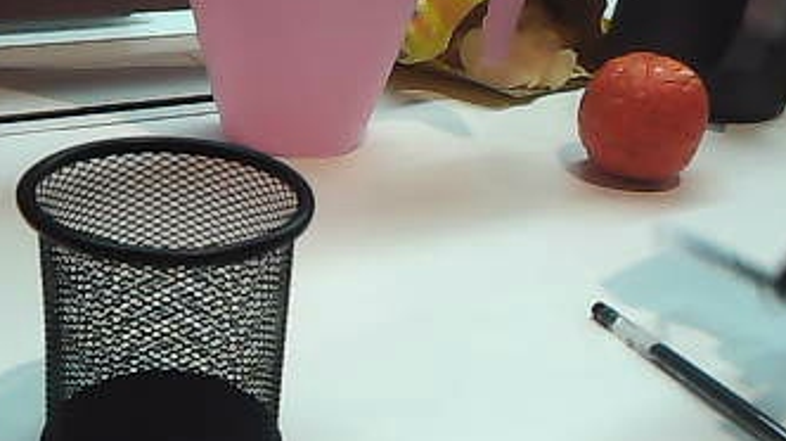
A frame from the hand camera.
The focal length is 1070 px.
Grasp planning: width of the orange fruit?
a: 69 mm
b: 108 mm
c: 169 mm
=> a
